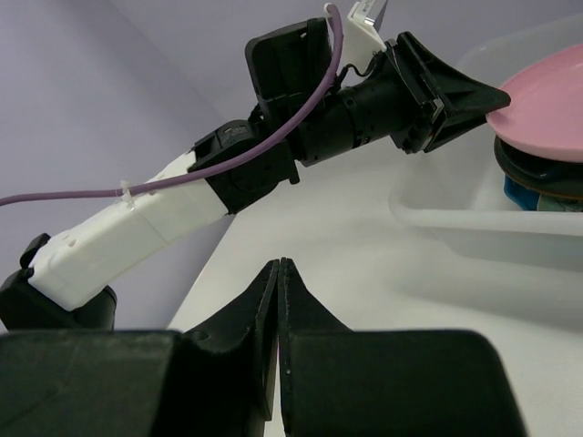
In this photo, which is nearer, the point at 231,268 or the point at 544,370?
the point at 544,370

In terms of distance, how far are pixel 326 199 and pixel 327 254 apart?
14.7cm

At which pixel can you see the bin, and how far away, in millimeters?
(474, 219), 325 millimeters

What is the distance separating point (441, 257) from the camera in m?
0.469

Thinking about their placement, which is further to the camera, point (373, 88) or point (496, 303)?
point (496, 303)

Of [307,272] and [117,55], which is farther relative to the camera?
[117,55]

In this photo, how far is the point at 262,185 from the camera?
0.309 m

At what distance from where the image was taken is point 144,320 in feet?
2.712

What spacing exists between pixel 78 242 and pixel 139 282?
22.04 inches

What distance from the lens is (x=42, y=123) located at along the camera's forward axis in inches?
28.14

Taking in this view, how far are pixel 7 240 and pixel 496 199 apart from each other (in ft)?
2.711

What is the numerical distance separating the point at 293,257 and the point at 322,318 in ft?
1.928

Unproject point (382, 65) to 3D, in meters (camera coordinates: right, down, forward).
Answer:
(0.082, -0.144, 0.331)

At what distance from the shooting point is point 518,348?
34.9 cm

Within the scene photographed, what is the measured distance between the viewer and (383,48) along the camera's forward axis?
1.069 feet

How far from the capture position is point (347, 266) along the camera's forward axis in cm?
56.8

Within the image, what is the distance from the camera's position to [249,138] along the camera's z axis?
294 millimetres

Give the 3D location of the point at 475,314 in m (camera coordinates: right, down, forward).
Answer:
(0.202, 0.104, 0.396)
